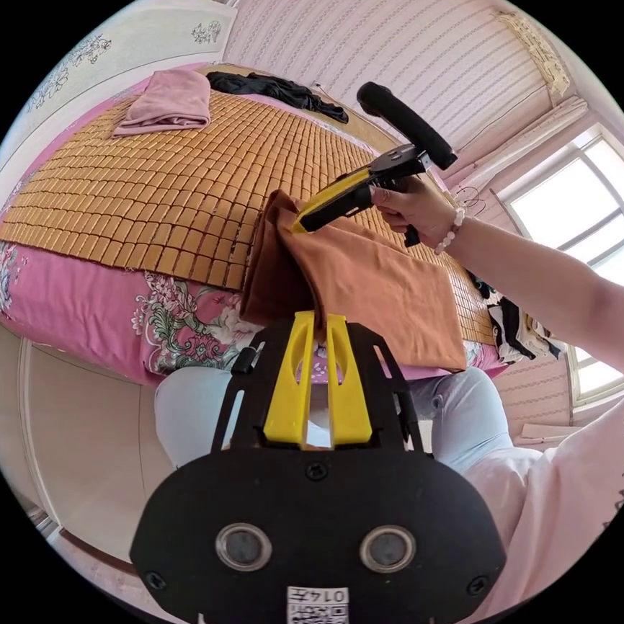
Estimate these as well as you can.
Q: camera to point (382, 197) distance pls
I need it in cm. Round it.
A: I'd estimate 19 cm.
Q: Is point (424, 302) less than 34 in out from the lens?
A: yes
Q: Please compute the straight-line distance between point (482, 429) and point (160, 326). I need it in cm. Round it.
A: About 62 cm apart.
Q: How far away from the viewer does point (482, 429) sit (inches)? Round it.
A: 12 in.
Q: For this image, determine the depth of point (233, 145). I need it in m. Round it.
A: Roughly 0.37 m.
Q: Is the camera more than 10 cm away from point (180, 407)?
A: yes
